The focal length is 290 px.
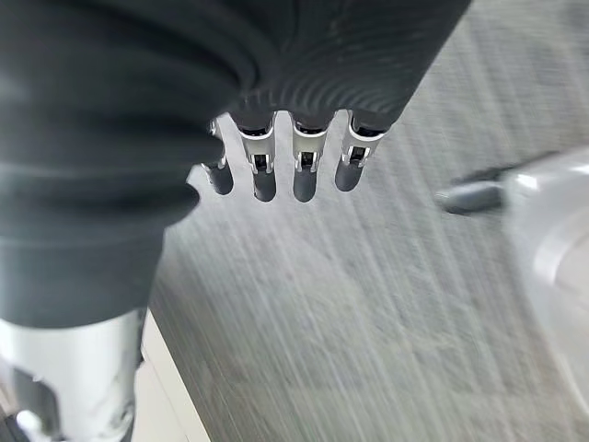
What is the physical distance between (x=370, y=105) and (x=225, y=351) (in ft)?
4.29

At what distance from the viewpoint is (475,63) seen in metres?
0.50

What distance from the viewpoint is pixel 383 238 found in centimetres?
69.0

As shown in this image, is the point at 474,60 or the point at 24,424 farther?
the point at 474,60

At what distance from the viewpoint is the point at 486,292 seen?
599mm

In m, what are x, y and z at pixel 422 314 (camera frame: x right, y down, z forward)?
(0.339, 0.186, 0.691)

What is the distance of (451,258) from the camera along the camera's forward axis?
61.6cm

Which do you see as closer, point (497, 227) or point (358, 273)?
point (497, 227)

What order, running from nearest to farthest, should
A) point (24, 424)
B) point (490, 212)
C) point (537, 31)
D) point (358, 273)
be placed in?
point (24, 424) → point (537, 31) → point (490, 212) → point (358, 273)

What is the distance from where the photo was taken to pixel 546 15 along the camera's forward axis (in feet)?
1.40

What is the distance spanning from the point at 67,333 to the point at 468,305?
28.83 inches

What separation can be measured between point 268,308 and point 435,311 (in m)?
0.53

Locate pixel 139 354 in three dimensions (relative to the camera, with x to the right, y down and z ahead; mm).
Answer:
(-40, 34, 83)

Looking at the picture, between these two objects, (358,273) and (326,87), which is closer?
(326,87)

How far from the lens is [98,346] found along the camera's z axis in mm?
65

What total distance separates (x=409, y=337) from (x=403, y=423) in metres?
0.29

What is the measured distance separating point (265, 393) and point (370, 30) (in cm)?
130.7

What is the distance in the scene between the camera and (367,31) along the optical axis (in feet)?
0.20

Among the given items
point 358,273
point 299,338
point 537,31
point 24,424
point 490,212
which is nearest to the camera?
point 24,424

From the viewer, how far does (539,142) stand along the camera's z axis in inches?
18.89

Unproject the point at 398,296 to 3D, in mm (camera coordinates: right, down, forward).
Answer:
(290, 149, 715)

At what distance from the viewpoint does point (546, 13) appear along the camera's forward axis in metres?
0.43

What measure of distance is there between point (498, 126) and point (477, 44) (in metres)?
0.14
